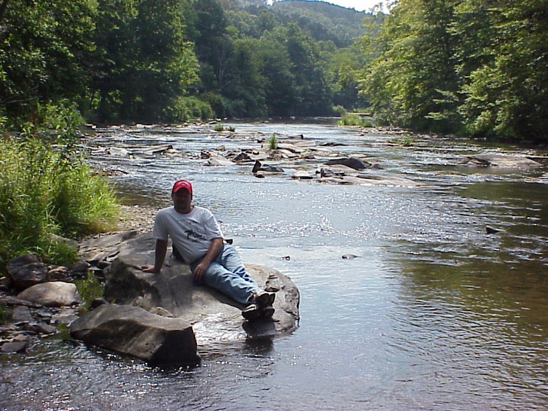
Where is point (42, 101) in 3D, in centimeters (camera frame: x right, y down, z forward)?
(-735, -330, 2169)

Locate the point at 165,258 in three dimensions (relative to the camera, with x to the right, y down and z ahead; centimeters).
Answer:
(-110, 54, 696)

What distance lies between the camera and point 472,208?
13.6 m

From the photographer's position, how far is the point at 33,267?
718cm

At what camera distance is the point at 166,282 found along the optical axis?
655cm

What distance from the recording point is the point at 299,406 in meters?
4.60

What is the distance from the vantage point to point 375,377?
514 centimetres

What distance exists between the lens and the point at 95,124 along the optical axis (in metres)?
45.2

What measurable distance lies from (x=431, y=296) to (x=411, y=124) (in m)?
42.4

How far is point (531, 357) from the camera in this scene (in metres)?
5.57

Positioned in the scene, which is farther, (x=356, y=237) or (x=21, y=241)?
(x=356, y=237)

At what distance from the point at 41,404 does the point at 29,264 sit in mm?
2967

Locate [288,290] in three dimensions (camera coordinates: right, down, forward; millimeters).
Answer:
(147, 853, 6855)

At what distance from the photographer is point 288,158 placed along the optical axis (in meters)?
24.8

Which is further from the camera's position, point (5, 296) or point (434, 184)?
point (434, 184)

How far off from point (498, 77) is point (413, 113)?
583 inches

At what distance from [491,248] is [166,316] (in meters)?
5.63

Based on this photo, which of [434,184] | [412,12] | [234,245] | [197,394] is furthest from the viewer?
[412,12]

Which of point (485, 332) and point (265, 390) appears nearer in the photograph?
point (265, 390)

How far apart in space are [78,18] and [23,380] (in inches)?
901

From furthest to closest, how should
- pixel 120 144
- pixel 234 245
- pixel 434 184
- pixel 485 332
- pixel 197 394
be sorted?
pixel 120 144 > pixel 434 184 > pixel 234 245 > pixel 485 332 > pixel 197 394

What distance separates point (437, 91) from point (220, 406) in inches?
1548

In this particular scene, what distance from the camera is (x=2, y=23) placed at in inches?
603
